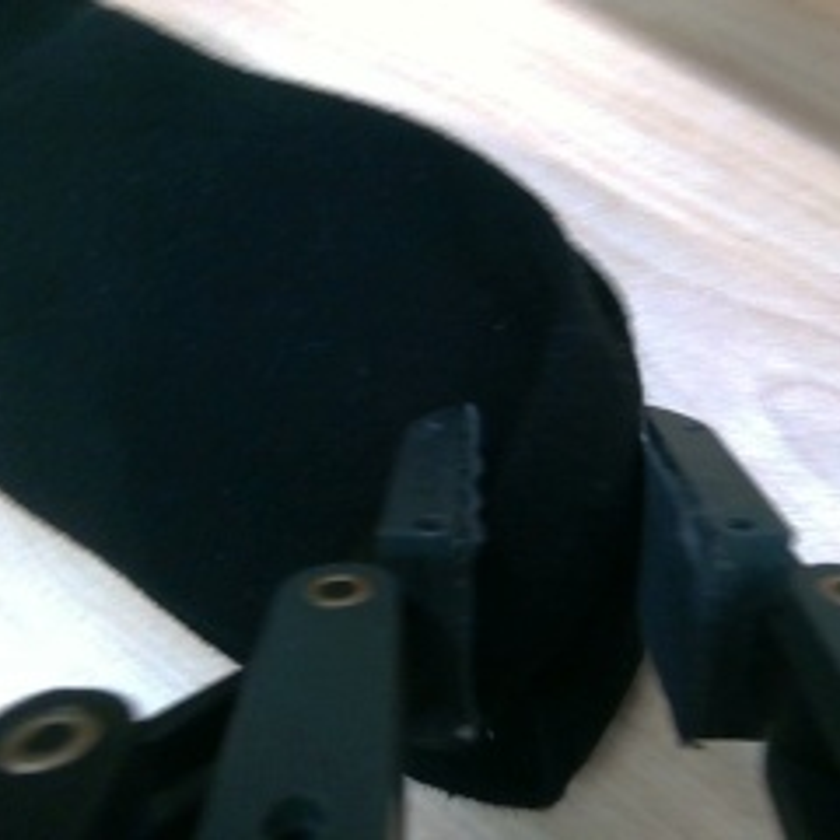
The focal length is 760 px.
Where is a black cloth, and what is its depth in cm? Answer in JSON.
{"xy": [141, 271], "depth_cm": 11.5}
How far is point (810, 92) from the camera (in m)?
0.122
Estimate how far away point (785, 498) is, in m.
0.112
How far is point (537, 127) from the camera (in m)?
0.127
